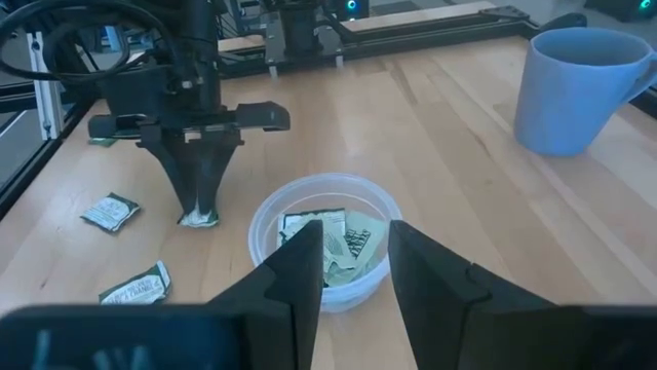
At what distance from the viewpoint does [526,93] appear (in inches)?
12.64

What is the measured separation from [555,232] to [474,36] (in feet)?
1.365

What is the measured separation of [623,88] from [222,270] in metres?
0.368

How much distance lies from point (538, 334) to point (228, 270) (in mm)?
259

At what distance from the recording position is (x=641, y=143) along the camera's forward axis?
1.098 feet

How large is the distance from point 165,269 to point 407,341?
7.88 inches

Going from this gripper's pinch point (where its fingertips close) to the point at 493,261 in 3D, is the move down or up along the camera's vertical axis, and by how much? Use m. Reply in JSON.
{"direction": "down", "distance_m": 0.040}

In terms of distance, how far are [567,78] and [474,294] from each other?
11.95 inches

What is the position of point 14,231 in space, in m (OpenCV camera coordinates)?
(-0.314, 0.047, 0.331)

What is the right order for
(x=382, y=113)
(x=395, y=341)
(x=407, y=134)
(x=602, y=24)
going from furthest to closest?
(x=602, y=24), (x=382, y=113), (x=407, y=134), (x=395, y=341)

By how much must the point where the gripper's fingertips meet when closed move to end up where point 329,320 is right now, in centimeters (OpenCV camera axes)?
(-1.0, 7.6, 12.5)

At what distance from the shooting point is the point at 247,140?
0.410 meters

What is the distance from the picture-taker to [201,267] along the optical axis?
0.277 m

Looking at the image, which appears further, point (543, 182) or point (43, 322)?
point (543, 182)

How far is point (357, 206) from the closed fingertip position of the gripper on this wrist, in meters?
0.157

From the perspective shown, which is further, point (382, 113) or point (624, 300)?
point (382, 113)

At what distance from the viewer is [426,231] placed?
0.282m

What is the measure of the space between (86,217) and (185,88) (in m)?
0.184

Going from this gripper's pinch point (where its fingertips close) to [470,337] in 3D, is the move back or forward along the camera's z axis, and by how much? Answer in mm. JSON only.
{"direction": "back", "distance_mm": 50}

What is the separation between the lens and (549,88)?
0.296m

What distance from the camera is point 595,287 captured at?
232 millimetres

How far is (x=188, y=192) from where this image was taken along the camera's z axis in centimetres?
29.9

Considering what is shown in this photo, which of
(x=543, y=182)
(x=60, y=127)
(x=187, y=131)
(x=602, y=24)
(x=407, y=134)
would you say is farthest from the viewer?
(x=602, y=24)

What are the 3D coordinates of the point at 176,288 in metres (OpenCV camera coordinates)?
(-0.122, 0.082, 0.265)

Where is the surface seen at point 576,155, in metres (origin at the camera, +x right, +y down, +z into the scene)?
(0.248, -0.029, 0.331)

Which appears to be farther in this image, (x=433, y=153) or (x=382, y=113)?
(x=382, y=113)

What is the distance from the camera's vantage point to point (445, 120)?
15.74 inches
